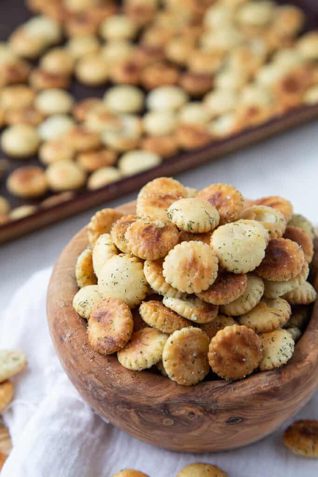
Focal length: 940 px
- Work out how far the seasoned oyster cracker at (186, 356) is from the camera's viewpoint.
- Roughly 30 centimetres.
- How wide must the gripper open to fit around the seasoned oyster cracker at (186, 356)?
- My estimate is 2 centimetres.
